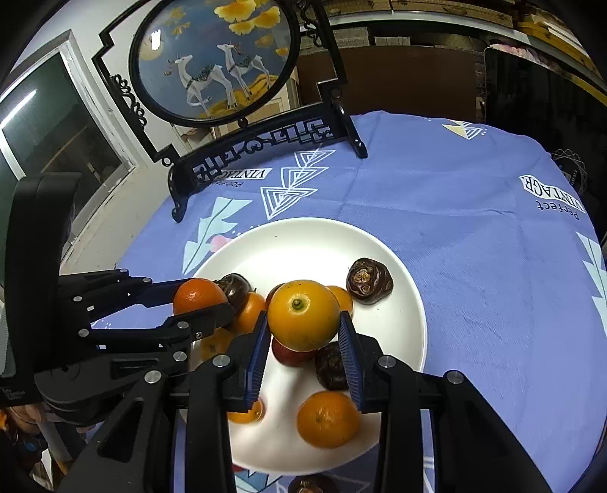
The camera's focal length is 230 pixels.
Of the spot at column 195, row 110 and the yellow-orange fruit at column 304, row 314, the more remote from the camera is the spot at column 195, row 110.
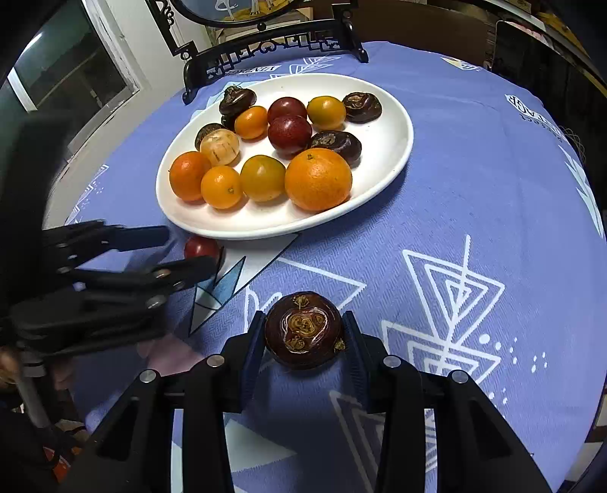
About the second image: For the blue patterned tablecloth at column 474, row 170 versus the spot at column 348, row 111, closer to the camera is the blue patterned tablecloth at column 474, row 170.
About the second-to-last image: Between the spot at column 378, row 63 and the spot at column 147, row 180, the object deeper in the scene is the spot at column 147, row 180.
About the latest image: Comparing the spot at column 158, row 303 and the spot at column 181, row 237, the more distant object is the spot at column 181, row 237.
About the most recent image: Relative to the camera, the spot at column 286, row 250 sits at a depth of 0.170 m.
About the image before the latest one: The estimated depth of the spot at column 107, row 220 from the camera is 0.899 m.
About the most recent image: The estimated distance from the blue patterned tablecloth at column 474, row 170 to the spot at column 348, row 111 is 0.138 m.
